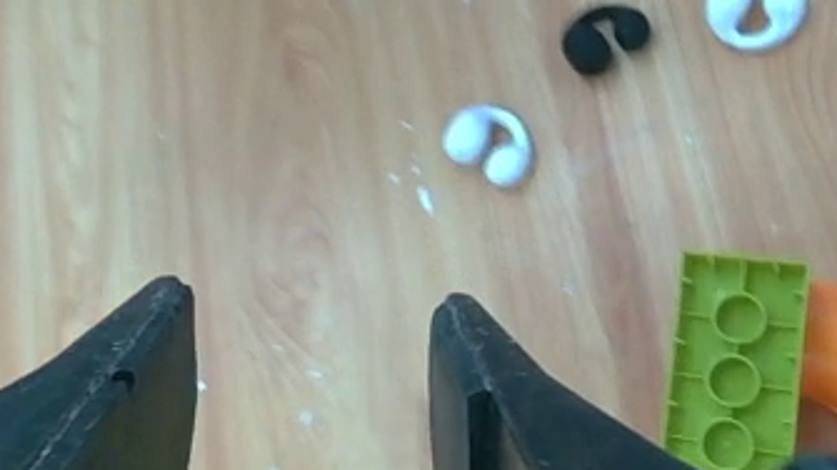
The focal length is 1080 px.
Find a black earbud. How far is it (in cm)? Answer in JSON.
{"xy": [585, 51], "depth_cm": 32.8}
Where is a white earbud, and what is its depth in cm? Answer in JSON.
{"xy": [468, 136], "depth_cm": 33.6}
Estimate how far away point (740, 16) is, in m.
0.32
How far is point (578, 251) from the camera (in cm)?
32.5
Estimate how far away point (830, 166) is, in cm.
30.4
